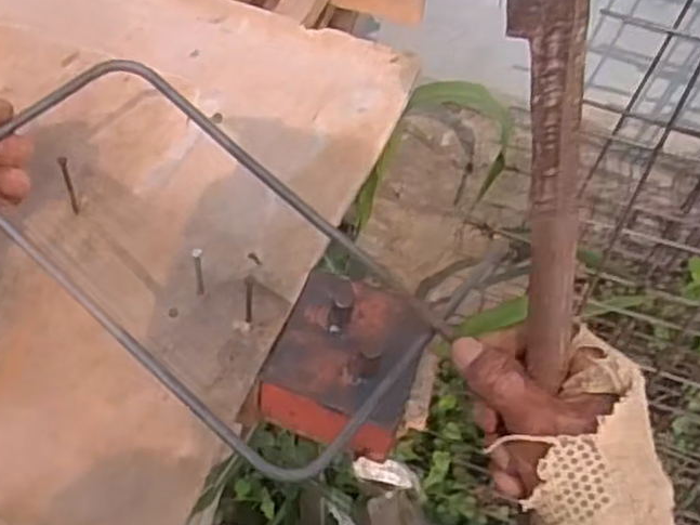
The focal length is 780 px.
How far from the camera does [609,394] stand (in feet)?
1.270

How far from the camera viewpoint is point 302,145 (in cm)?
61.7

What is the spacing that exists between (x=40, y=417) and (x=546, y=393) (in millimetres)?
292

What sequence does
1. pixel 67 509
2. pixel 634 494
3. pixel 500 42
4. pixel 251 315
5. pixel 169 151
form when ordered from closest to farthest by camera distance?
1. pixel 634 494
2. pixel 67 509
3. pixel 251 315
4. pixel 169 151
5. pixel 500 42

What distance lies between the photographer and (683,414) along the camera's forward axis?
150.5 centimetres

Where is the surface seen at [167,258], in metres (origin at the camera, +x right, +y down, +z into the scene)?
(-0.129, -0.003, 0.544)

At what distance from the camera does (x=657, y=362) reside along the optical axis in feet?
4.850

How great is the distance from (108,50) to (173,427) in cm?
35.8

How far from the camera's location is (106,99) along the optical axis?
0.617 meters

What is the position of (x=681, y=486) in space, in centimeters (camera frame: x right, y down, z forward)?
(61.5, 41.9, 156.7)

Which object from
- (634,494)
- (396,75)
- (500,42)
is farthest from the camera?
(500,42)

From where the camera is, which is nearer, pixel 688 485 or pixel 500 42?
pixel 500 42

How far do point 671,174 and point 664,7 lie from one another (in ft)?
1.151

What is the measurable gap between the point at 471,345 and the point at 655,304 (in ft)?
3.714

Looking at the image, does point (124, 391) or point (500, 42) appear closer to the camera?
point (124, 391)

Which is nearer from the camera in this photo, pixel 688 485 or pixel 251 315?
pixel 251 315

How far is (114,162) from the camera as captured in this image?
585 mm

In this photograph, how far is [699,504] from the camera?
1602mm

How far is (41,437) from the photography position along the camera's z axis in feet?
1.488

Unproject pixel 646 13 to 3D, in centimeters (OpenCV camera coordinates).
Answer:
(43.9, -37.3, 122.3)

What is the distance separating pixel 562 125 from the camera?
375 millimetres

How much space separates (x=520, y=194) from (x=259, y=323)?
1.016 metres
